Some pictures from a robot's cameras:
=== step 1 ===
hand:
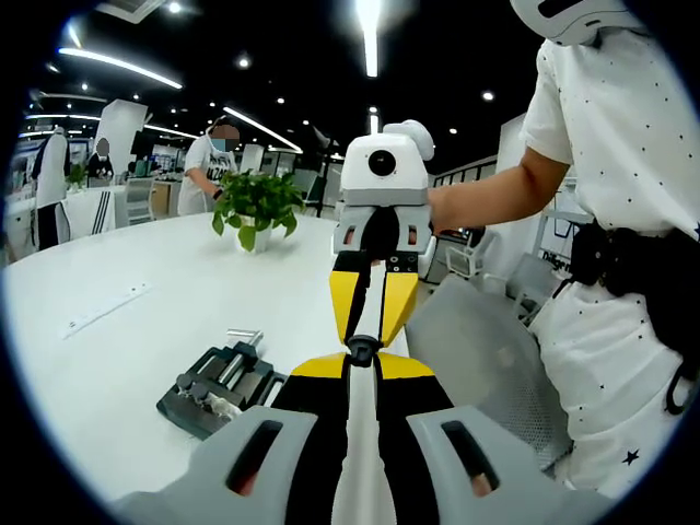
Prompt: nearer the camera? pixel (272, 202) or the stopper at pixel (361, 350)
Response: the stopper at pixel (361, 350)

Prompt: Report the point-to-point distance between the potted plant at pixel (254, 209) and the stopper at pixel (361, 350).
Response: 70.2 cm

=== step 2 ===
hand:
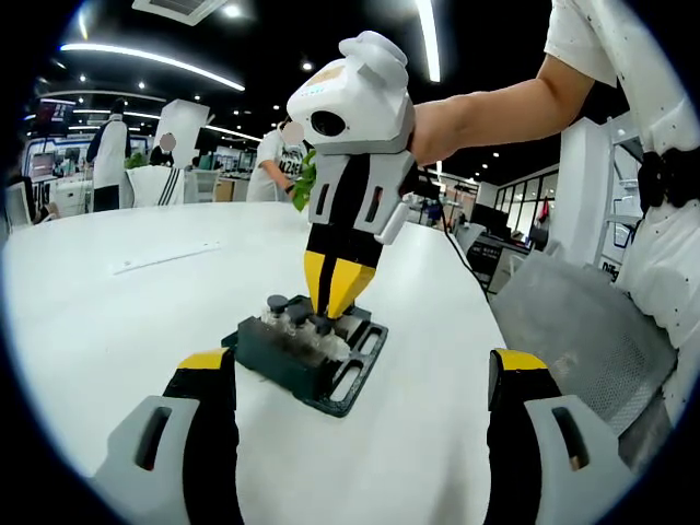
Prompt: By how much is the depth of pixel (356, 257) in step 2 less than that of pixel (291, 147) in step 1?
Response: 519.5 cm

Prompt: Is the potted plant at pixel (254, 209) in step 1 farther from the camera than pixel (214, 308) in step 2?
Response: yes

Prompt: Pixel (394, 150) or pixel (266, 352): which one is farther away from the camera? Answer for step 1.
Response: pixel (266, 352)

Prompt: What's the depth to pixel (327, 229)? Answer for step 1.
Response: 151.0 cm

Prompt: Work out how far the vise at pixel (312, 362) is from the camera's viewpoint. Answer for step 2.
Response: 15.9 cm

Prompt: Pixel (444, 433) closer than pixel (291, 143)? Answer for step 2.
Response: yes

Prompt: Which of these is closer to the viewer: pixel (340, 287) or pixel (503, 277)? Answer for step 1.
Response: pixel (340, 287)

